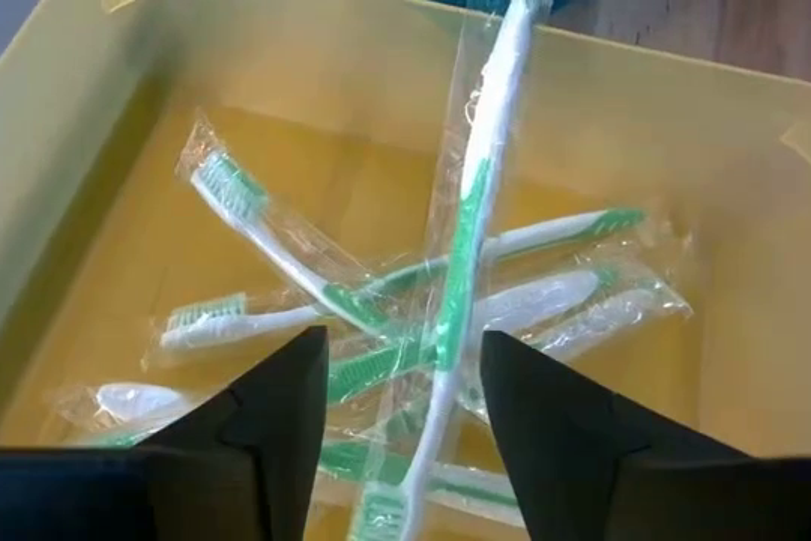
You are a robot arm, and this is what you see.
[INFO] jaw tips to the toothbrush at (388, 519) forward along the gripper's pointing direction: 16 mm
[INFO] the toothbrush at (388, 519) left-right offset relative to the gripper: left 4 mm
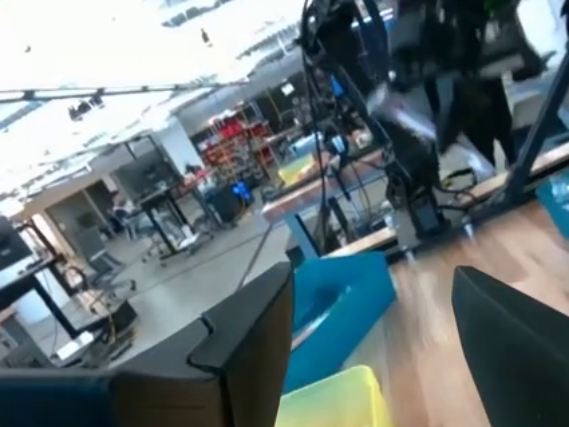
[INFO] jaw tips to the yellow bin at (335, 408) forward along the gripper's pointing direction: 244 mm
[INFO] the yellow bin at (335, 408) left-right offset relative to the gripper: left 12 mm
